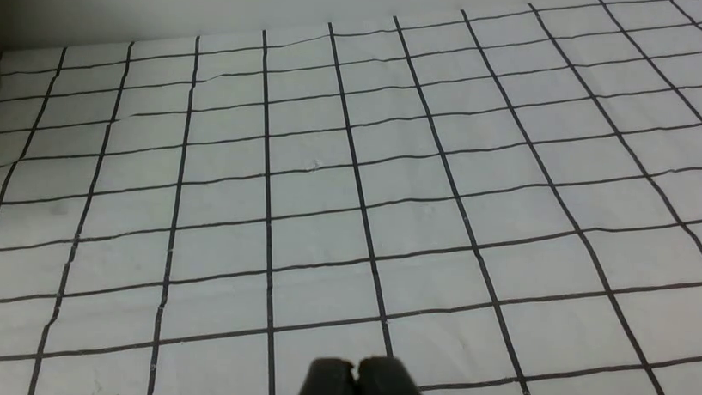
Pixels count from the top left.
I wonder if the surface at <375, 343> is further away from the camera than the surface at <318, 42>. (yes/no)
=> No.
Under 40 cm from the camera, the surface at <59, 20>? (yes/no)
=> No.
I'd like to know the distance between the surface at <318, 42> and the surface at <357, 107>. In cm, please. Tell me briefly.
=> Estimated: 9.6 cm.
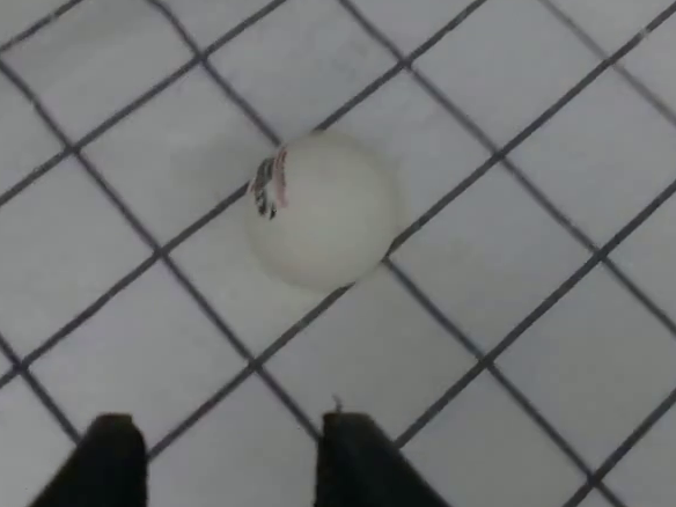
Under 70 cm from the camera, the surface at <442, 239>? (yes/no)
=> Yes.
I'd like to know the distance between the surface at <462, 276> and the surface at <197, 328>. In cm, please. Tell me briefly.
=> Estimated: 7.6 cm.
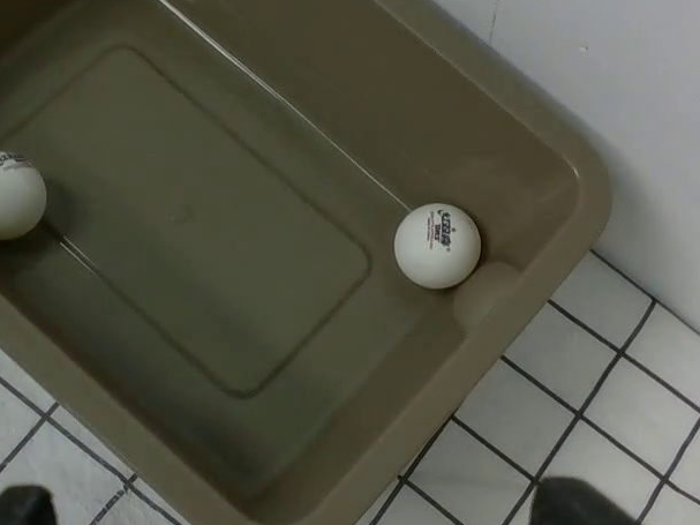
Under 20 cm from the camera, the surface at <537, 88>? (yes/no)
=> No.
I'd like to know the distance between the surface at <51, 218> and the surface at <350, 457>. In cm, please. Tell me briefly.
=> Estimated: 19.0 cm.
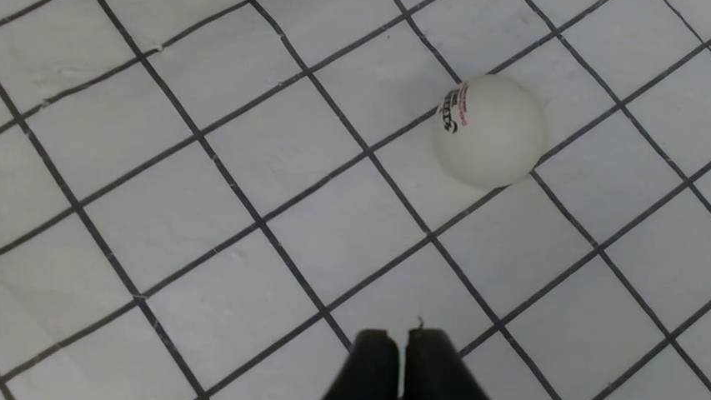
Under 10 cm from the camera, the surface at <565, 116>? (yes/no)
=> No.
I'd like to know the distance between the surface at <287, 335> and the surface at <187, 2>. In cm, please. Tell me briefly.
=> Estimated: 13.6 cm.
